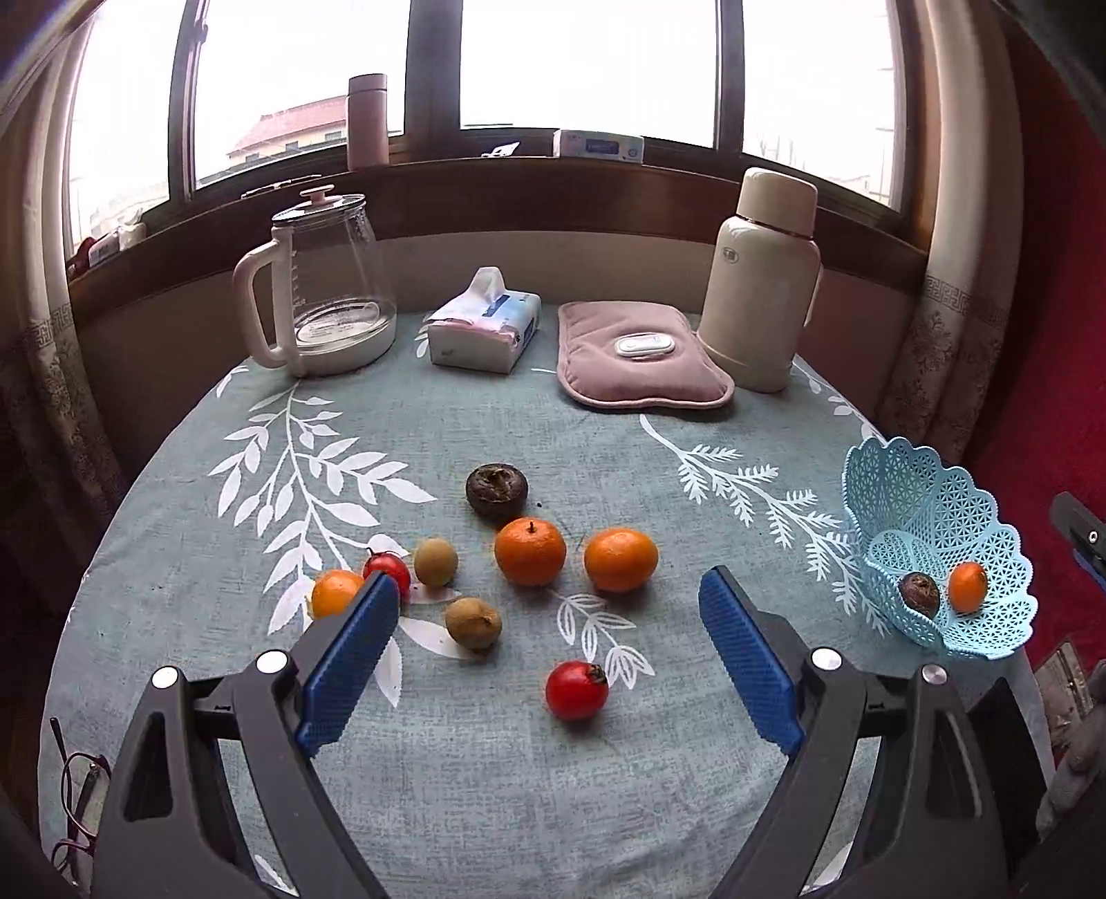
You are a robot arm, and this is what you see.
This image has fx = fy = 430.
Scanning this photo from top to bottom, which do you reach first, the red fruit at x=576, y=689 or the dark wrinkled fruit at x=496, y=488?

the dark wrinkled fruit

A robot ignoring depth compares the image sizes of the dark wrinkled fruit at x=496, y=488 and the red fruit at x=576, y=689. Would it underestimate or overestimate the true size of the dark wrinkled fruit at x=496, y=488 relative to the red fruit at x=576, y=689?

underestimate

Suppose a depth sensor's output is colored so far things are bright and near things are dark. Which of the dark wrinkled fruit at x=496, y=488 or the red fruit at x=576, y=689 shows up brighter?

the dark wrinkled fruit

